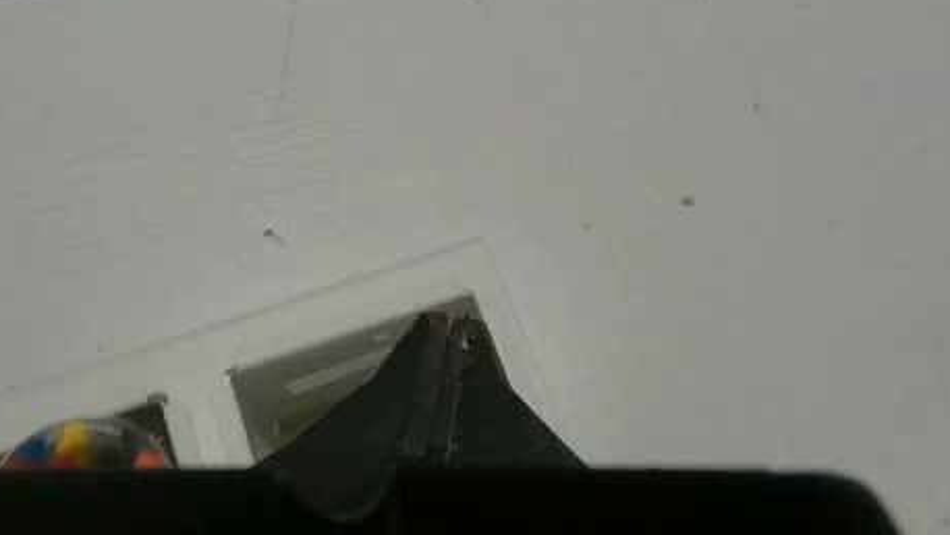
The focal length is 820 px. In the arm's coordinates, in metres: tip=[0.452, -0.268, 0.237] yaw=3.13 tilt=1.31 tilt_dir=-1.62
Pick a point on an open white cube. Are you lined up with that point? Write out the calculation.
Open white cube: at (351, 295)
Where the gripper would land if lowered vertically: (392, 490)
Offset right in the image ≈ -0.020 m
Offset up in the image ≈ 0.040 m
Image right, in the arm's axes = (cos(yaw), sin(yaw)) = (cos(3.13), sin(3.13)) = (-1.000, 0.012)
Image up, in the arm's axes = (-sin(yaw), cos(yaw)) = (-0.012, -1.000)
Move = offset right × image right + offset up × image up = -0.020 × (-1.000, 0.012) + 0.040 × (-0.012, -1.000) = (0.020, -0.040) m
Target = tip + move = (0.452, -0.268) + (0.020, -0.040) = (0.472, -0.308) m
Distance to move = √(0.020² + (-0.040)²) = 0.045 m
Lined up (within 0.02 m)? 0.045 ≥ 0.02, so no
